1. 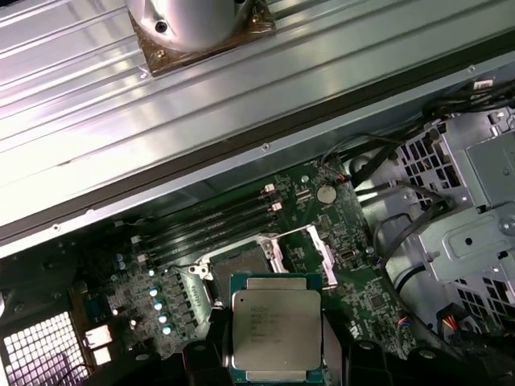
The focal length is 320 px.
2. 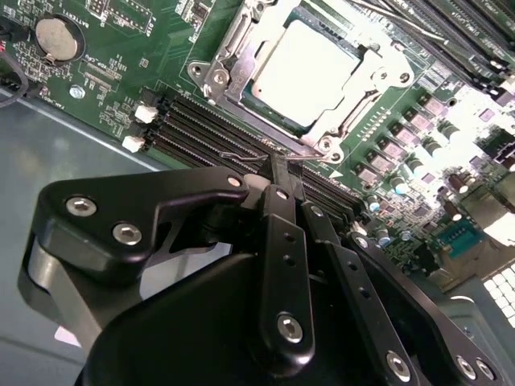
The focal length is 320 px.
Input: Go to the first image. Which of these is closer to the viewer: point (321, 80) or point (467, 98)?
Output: Point (467, 98).
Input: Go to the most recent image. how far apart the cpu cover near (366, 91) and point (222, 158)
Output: 8.9 cm.
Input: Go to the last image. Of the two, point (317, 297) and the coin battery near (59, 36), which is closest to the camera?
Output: Point (317, 297).
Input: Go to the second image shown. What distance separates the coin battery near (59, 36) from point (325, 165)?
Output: 15.8 cm.
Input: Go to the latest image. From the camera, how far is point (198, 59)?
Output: 16.5 cm.
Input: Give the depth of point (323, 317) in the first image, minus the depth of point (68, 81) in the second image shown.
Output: -3.1 cm.
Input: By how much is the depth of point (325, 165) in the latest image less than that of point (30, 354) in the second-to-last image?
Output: 4.5 cm.
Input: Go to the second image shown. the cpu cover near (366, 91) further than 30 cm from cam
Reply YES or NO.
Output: NO.
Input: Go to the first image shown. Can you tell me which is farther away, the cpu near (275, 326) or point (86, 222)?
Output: Point (86, 222).
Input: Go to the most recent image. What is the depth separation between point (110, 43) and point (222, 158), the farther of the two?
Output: 3.1 cm.
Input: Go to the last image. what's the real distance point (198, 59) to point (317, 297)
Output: 13.4 cm.
